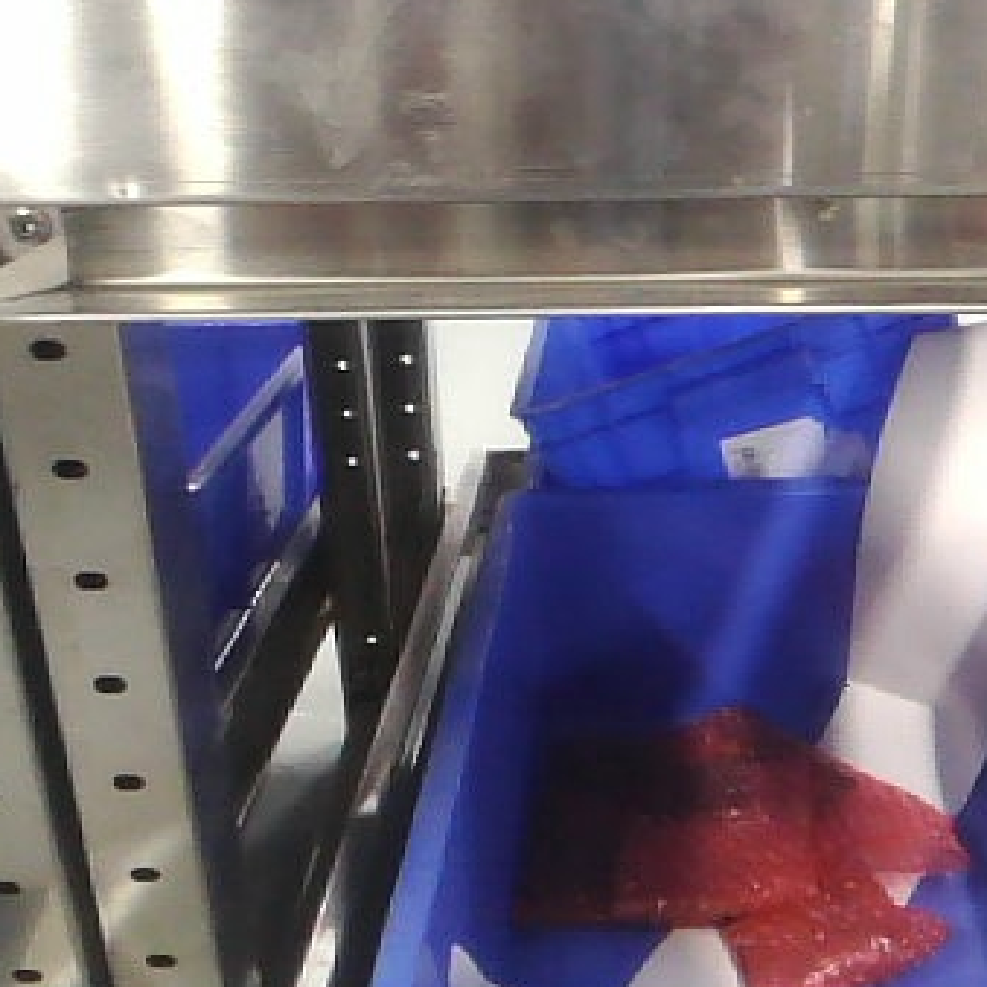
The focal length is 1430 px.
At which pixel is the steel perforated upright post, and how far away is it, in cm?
(91, 540), 55.1 cm
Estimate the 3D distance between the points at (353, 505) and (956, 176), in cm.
106.1
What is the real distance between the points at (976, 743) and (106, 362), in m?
0.640
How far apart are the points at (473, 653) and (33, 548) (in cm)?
28.3
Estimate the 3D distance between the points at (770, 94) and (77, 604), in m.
0.371
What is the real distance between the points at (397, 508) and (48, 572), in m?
0.780
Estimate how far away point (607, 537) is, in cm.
97.1
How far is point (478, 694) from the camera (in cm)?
74.0
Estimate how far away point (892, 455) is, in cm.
95.1
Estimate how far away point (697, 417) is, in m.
0.978
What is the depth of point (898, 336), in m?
0.978
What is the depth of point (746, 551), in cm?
96.7
